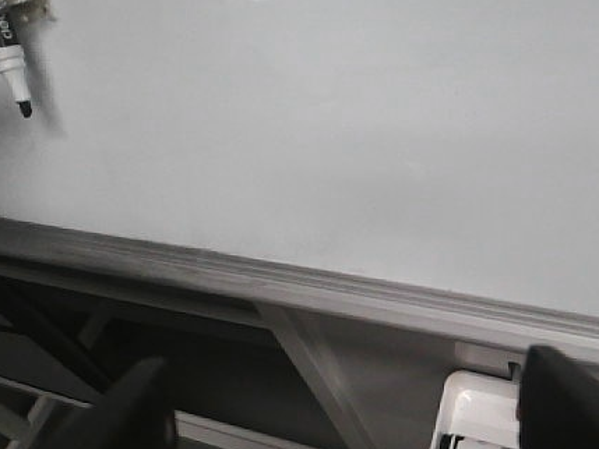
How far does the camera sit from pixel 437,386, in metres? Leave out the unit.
0.432
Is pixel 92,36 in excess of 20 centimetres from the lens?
yep
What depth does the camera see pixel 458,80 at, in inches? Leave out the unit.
9.6
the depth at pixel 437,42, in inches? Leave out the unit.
9.6
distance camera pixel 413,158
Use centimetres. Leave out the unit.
26.3
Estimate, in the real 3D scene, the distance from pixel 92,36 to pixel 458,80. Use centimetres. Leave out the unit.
17.0
